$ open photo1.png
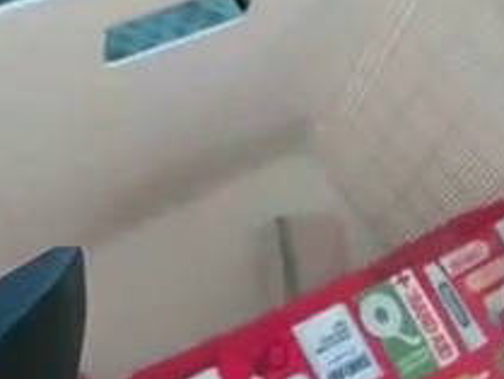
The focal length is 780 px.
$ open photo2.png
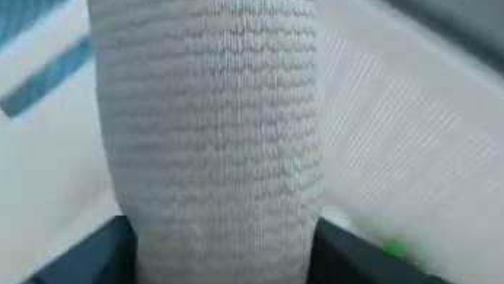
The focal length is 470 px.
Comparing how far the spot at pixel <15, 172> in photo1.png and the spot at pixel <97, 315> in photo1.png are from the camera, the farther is the spot at pixel <97, 315> in photo1.png.
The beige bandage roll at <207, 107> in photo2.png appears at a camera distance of 8.6 cm.
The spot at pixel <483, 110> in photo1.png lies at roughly 41.0 cm from the camera.
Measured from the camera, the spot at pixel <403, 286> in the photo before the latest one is 36.4 cm away.
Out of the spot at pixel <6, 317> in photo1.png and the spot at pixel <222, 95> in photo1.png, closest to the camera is the spot at pixel <6, 317> in photo1.png.
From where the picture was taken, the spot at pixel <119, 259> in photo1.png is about 45.6 cm away.
